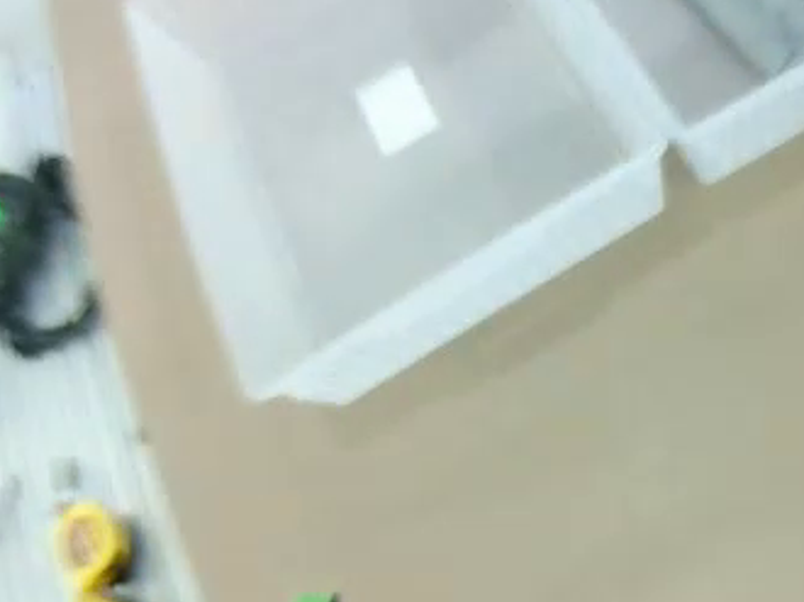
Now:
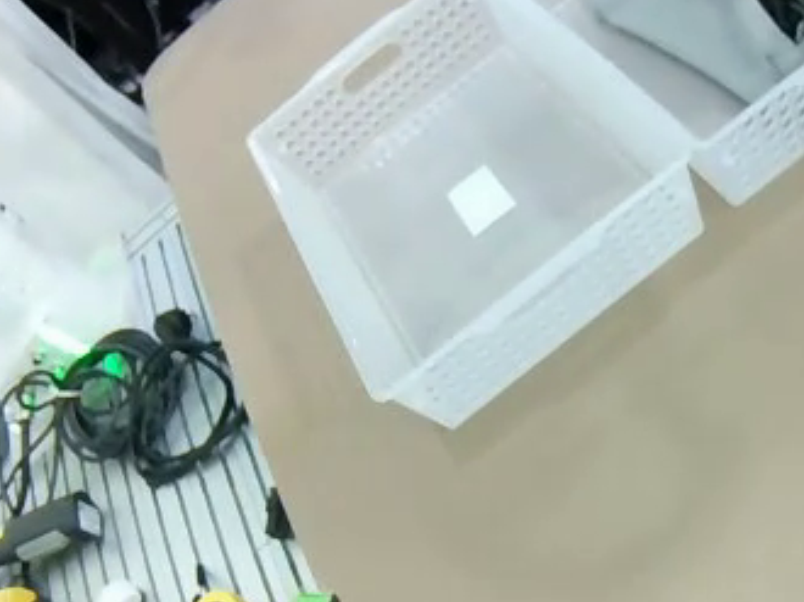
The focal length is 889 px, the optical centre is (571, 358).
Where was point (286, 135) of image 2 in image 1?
[175, 2]
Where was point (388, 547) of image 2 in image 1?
[268, 530]
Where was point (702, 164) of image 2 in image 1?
[680, 149]
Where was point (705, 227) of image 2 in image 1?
[669, 203]
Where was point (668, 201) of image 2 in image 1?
[633, 190]
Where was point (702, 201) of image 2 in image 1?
[671, 179]
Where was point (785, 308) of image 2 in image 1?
[748, 329]
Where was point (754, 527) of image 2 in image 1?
[677, 588]
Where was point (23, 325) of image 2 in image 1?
out of view
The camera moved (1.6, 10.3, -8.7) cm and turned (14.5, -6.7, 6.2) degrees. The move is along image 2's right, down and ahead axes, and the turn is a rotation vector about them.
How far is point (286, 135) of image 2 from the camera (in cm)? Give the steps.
In image 1: (175, 2)
Lens distortion: too large to triangulate
Depth ≈ 62.5 cm
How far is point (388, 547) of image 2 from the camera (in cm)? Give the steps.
In image 1: (268, 530)
Lens distortion: too large to triangulate
Depth ≈ 50.4 cm
